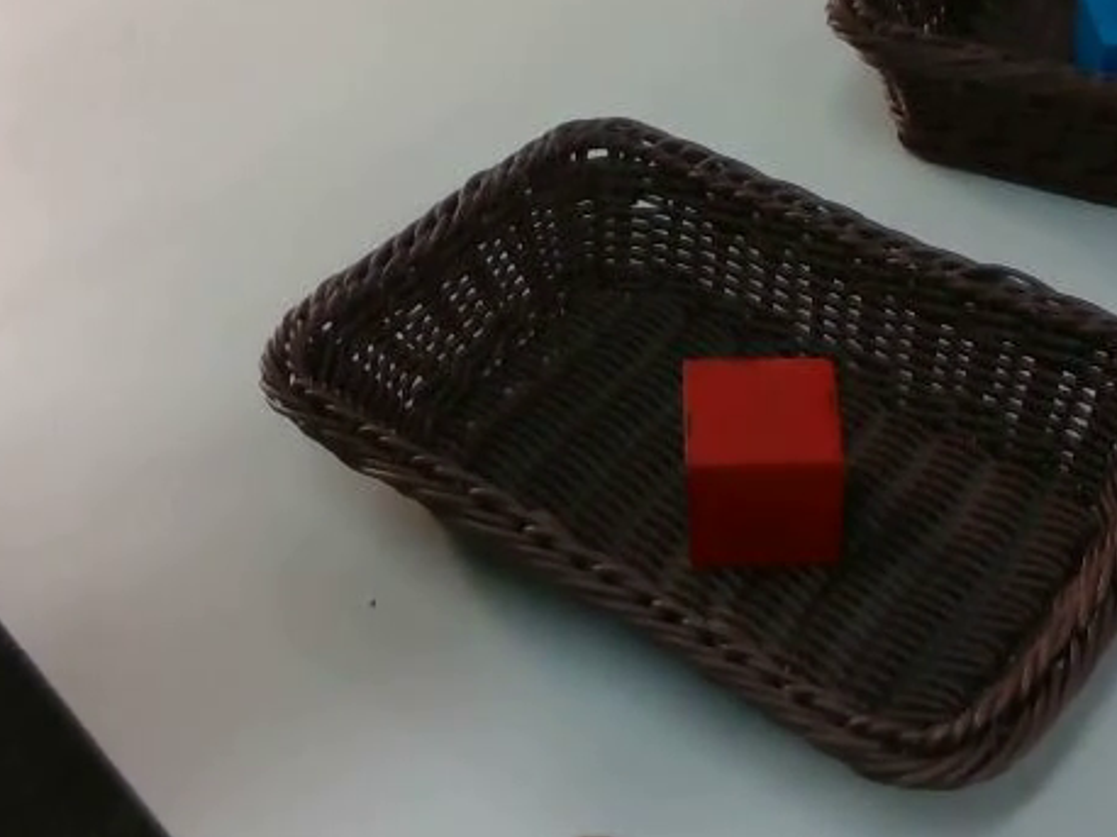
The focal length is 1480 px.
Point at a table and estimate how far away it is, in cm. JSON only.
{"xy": [293, 738], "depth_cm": 47.2}
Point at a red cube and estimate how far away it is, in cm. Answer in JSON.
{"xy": [762, 459], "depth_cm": 46.1}
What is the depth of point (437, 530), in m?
0.529
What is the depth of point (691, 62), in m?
0.732
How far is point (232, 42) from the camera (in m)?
0.756
